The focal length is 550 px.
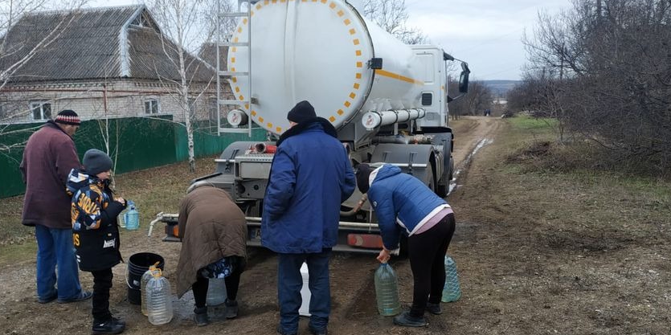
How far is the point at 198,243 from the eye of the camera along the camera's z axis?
4.31 m

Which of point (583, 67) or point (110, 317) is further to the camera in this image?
point (583, 67)

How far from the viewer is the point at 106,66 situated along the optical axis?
68.7 feet

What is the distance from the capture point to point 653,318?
4.44m

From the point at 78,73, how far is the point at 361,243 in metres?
19.3

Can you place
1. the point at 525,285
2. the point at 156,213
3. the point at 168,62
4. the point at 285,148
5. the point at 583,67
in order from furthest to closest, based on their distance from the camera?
the point at 168,62 → the point at 583,67 → the point at 156,213 → the point at 525,285 → the point at 285,148

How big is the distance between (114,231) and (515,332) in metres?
3.34

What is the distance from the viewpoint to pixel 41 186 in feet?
16.5

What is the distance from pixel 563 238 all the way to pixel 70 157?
5.97m

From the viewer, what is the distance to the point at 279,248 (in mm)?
4196

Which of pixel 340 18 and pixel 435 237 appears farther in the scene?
pixel 340 18

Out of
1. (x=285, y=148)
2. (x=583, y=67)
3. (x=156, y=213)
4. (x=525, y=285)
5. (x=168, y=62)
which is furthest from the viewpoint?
(x=168, y=62)

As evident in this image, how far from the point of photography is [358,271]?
6177 mm

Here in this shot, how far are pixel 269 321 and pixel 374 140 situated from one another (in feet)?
10.5

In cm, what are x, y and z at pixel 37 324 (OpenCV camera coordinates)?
(-257, 136, 477)

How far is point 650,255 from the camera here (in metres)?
6.16

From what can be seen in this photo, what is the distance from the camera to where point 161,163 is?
55.9ft

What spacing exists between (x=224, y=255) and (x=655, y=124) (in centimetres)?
1021

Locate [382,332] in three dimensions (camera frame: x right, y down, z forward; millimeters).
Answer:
(378, 1335, 4455)

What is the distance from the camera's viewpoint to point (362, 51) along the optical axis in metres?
5.83

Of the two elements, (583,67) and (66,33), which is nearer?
(583,67)

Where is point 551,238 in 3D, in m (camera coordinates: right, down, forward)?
(2.88, 0.95, 7.28)

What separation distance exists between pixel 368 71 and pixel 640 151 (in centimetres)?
853
